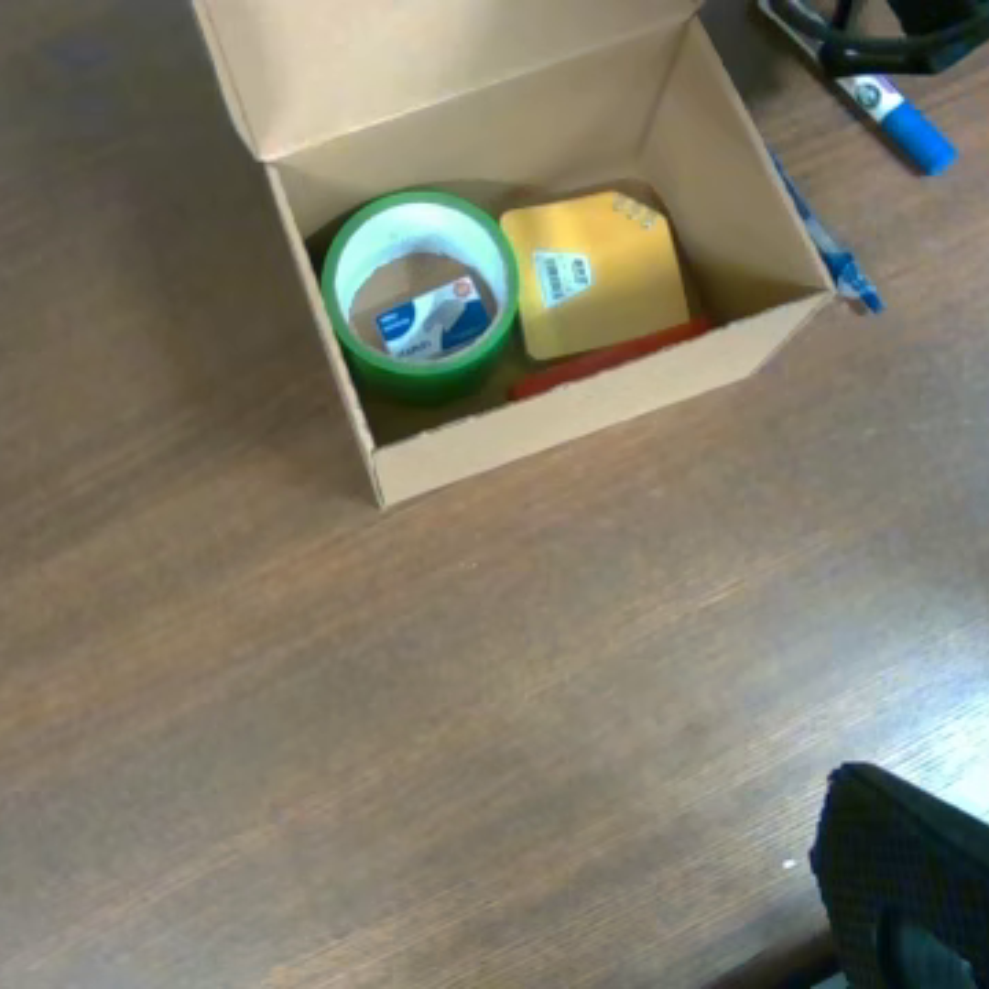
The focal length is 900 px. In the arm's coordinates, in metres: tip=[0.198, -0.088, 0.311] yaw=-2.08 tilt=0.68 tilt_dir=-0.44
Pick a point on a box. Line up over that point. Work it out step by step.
Box: pixel (498, 100)
Going straight down, the gripper lands at: (431, 726)
Offset right in the image ≈ 0.029 m
Offset up in the image ≈ 0.259 m
Image right, in the arm's axes = (cos(yaw), sin(yaw)) = (cos(-2.08), sin(-2.08)) = (-0.487, -0.873)
Image up, in the arm's axes = (-sin(yaw), cos(yaw)) = (0.873, -0.487)
Move = offset right · image right + offset up · image up = 0.029 · (-0.487, -0.873) + 0.259 · (0.873, -0.487) = (0.212, -0.151) m
Target = tip + move = (0.198, -0.088) + (0.212, -0.151) = (0.410, -0.239) m
Distance to move = √(0.212² + (-0.151)²) = 0.260 m
Lined up already (within 0.02 m)? 0.260 ≥ 0.02, so no
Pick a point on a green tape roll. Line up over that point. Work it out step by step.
Green tape roll: pixel (407, 223)
Going straight down, the gripper lands at: (431, 726)
Offset right in the image ≈ -0.011 m
Offset up in the image ≈ 0.233 m
Image right, in the arm's axes = (cos(yaw), sin(yaw)) = (cos(-2.08), sin(-2.08)) = (-0.487, -0.873)
Image up, in the arm's axes = (-sin(yaw), cos(yaw)) = (0.873, -0.487)
Move = offset right · image right + offset up · image up = -0.011 · (-0.487, -0.873) + 0.233 · (0.873, -0.487) = (0.209, -0.104) m
Target = tip + move = (0.198, -0.088) + (0.209, -0.104) = (0.407, -0.192) m
Distance to move = √(0.209² + (-0.104)²) = 0.233 m
Lined up already (within 0.02 m)? 0.233 ≥ 0.02, so no
